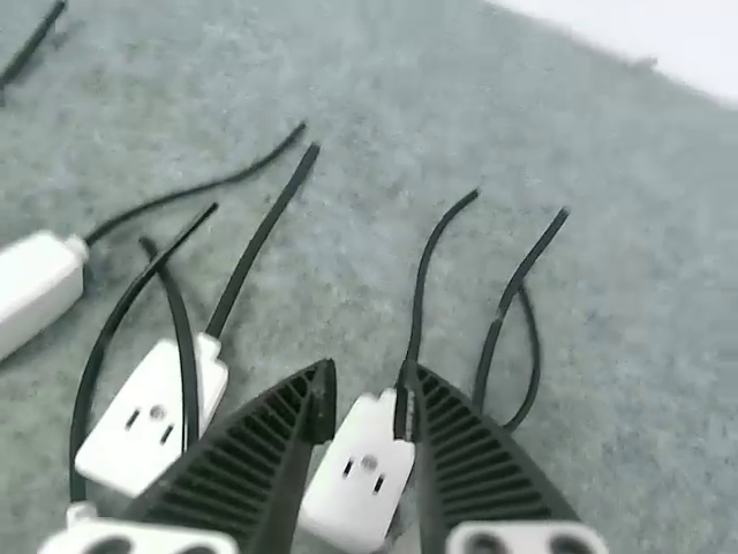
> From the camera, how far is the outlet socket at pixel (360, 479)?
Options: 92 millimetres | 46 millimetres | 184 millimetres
184 millimetres
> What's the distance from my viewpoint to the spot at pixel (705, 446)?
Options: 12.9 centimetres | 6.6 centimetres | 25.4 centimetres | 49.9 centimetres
25.4 centimetres
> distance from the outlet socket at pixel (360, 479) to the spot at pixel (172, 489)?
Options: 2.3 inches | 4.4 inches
4.4 inches
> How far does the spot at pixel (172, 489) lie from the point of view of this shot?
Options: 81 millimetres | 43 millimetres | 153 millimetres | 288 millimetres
81 millimetres
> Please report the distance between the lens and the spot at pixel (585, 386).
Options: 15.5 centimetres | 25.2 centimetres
25.2 centimetres
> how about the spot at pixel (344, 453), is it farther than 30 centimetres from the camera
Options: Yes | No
No
